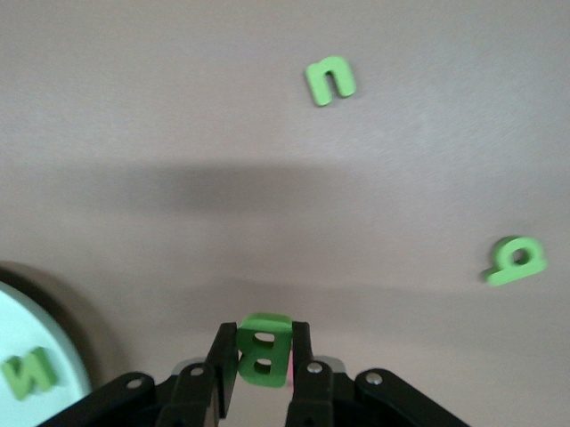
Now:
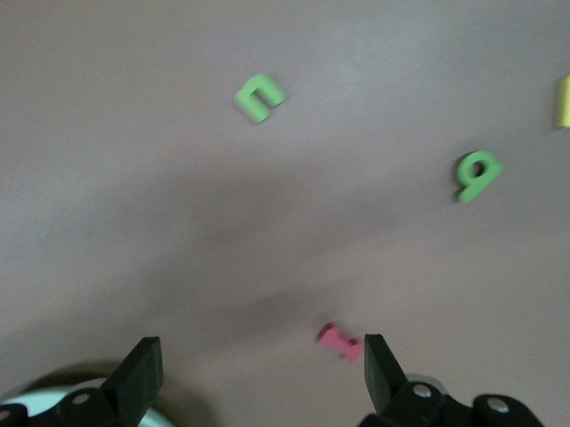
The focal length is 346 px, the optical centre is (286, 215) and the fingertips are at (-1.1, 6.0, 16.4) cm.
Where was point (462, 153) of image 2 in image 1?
[511, 233]
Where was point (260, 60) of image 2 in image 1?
[348, 43]
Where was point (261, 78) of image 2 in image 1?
[339, 61]
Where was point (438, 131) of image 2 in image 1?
[497, 199]
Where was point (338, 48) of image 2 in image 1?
[434, 68]
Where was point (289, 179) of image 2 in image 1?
[322, 177]
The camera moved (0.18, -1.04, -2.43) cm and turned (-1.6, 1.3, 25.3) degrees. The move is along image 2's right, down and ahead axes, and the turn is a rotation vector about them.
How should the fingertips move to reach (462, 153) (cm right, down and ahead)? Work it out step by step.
In image 1: (511, 233)
Lens distortion: small
With the camera's turn undone = (511, 233) rotated by (1.6, -1.3, -25.3) degrees = (485, 128)
Parallax in y = 128 − 153 = -25 px
Pixels from centre = 128 − 215 = -87 px
Depth = (focal length × move down − pixels from centre × move ahead) ÷ parallax = (346 × (-1.04) − (-87) × (-2.43)) ÷ (-25) = (-359.84 − 211.41) ÷ (-25) = -571.25 ÷ (-25) = 22.9 cm
Right of the camera = (x − centre x) × depth ÷ focal length = (462 − 286) × 22.9 ÷ 346 = 11.6 cm
Down from the camera = (y − centre y) × depth ÷ focal length = (153 − 215) × 22.9 ÷ 346 = -4.1 cm
From the fingertips = (right, down, depth) − fingertips = (11.6, -4.1, 22.9) − (-1.1, 6.0, 16.4) = (12.7, -10.1, 6.5) cm
Between the fingers? no
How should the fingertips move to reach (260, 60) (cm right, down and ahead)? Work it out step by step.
In image 1: (348, 43)
Lens distortion: small
With the camera's turn undone = (348, 43) rotated by (1.6, -1.3, -25.3) degrees = (259, 23)
Parallax in y = 23 − 60 = -37 px
Pixels from centre = 23 − 215 = -192 px
Depth = (focal length × move down − pixels from centre × move ahead) ÷ parallax = (346 × (-1.04) − (-192) × (-2.43)) ÷ (-37) = (-359.84 − 466.56) ÷ (-37) = -826.4 ÷ (-37) = 22.3 cm
Right of the camera = (x − centre x) × depth ÷ focal length = (260 − 286) × 22.3 ÷ 346 = -1.7 cm
Down from the camera = (y − centre y) × depth ÷ focal length = (60 − 215) × 22.3 ÷ 346 = -10.0 cm
From the fingertips = (right, down, depth) − fingertips = (-1.7, -10.0, 22.3) − (-1.1, 6.0, 16.4) = (-0.6, -16.0, 5.9) cm
Between the fingers? no
